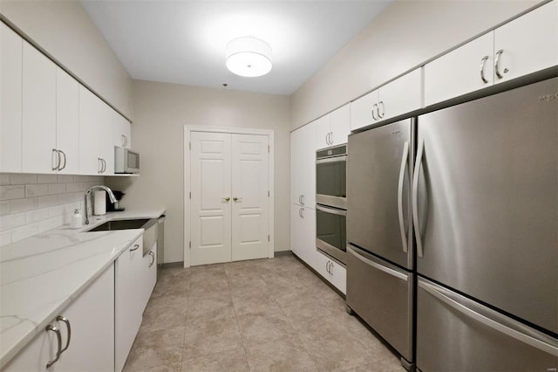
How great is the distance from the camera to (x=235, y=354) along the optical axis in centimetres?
184

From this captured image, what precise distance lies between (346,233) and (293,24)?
2019 millimetres

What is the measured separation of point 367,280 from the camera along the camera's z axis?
203 centimetres

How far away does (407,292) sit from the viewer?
64.1 inches

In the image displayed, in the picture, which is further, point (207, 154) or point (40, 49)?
point (207, 154)

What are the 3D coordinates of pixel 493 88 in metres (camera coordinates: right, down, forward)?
(1.13, -0.51, 1.26)

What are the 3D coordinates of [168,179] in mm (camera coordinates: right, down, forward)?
(-1636, -97, 3576)

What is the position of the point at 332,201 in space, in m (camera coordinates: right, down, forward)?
(0.61, 0.17, 2.74)

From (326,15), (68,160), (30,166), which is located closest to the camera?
(30,166)

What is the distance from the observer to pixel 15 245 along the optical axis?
60.8 inches

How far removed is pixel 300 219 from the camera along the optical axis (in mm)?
3746

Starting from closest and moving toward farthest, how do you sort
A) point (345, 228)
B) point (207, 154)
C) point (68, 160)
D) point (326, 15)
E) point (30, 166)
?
point (30, 166)
point (68, 160)
point (326, 15)
point (345, 228)
point (207, 154)

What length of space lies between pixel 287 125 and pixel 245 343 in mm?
3198

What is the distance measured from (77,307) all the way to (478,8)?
2.46 m

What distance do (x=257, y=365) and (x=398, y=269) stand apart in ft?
4.00

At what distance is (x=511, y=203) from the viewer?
3.61ft

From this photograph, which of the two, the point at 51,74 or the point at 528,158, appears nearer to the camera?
the point at 528,158

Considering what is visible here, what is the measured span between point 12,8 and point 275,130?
10.2 ft

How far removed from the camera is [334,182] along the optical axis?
2711mm

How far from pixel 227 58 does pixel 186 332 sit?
8.25 ft

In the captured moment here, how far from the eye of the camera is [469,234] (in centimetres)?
126

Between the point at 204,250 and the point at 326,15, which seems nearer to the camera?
the point at 326,15

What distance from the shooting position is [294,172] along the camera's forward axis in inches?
155
